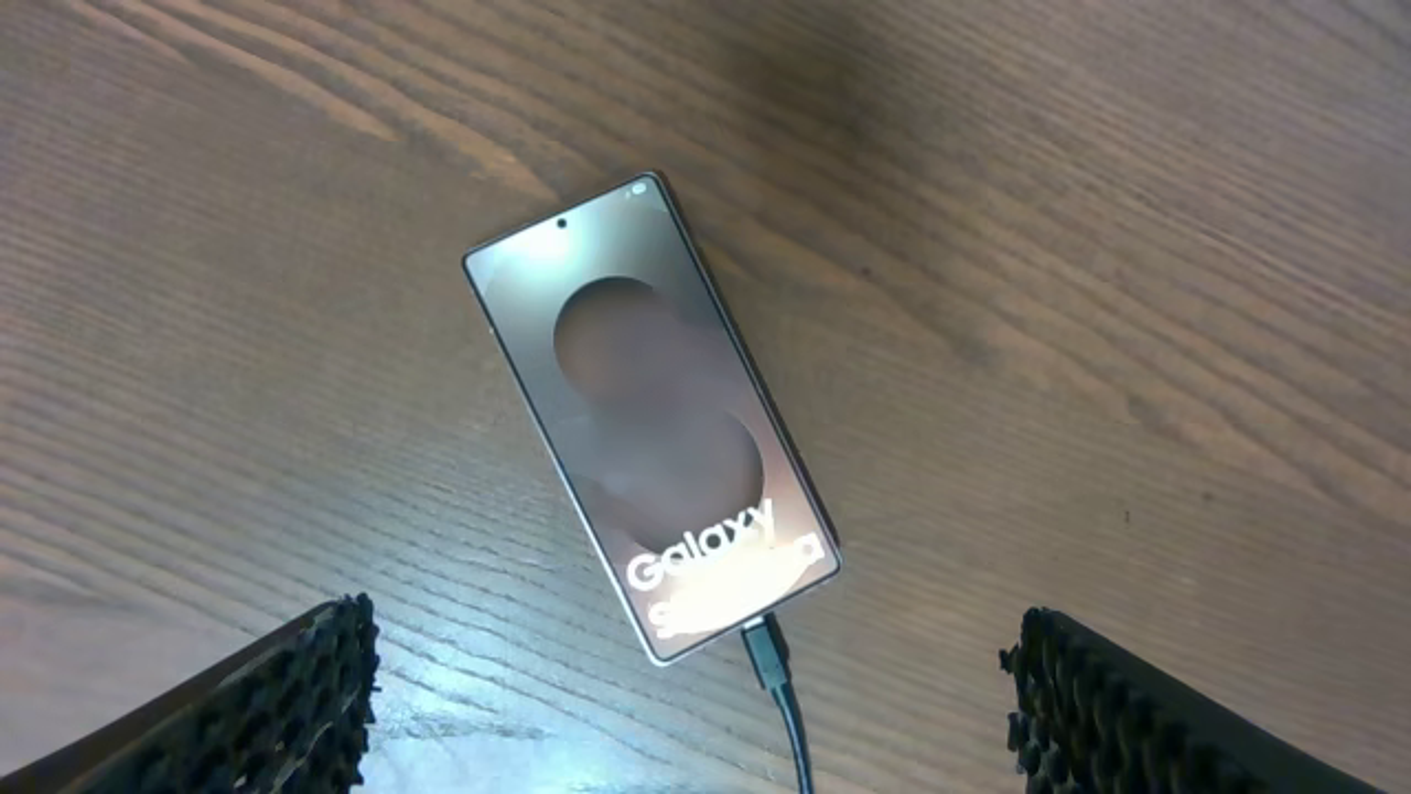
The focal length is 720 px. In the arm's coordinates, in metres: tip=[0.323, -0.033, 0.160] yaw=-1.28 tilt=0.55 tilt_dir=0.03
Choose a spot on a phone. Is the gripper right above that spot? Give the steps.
Phone: pixel (702, 514)
Spot straight below the gripper: (634, 524)
Offset right in the image ≈ 0.025 m
Offset up in the image ≈ 0.004 m
Image right, in the arm's axes = (cos(yaw), sin(yaw)) = (cos(-1.28), sin(-1.28)) = (0.287, -0.958)
Image up, in the arm's axes = (-sin(yaw), cos(yaw)) = (0.958, 0.287)
Move = offset right * image right + offset up * image up = 0.025 * (0.287, -0.958) + 0.004 * (0.958, 0.287) = (0.011, -0.023) m
Target = tip + move = (0.323, -0.033) + (0.011, -0.023) = (0.334, -0.056) m
Distance to move = sqrt(0.011^2 + (-0.023)^2) = 0.025 m
Lined up (within 0.02 m)? 0.025 >= 0.02, so no
